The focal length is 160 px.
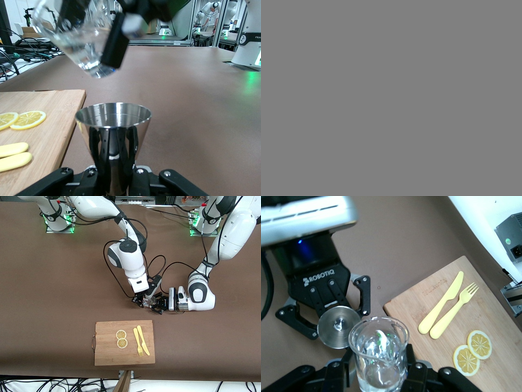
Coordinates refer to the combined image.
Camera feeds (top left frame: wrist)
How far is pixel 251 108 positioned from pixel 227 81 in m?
0.21

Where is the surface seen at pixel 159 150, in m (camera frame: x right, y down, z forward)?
(0.044, 0.080, 0.250)

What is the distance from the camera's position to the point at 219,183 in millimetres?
198

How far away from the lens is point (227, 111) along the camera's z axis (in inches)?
14.35

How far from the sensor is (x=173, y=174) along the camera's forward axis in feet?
0.34

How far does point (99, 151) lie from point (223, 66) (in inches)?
32.15

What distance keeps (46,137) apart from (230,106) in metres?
0.41

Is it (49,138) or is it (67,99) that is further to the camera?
(67,99)

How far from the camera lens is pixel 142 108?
128 millimetres

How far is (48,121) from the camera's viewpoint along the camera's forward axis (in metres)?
0.29

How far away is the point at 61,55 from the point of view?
959mm

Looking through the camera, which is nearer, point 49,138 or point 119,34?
point 119,34

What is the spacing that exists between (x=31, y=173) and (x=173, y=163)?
0.606 feet

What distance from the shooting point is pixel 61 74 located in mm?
600

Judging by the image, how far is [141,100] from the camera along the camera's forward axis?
408 millimetres

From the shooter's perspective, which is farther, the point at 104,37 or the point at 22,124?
the point at 22,124

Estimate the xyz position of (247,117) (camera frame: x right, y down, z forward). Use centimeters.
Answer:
(25.0, 3.9, 34.0)
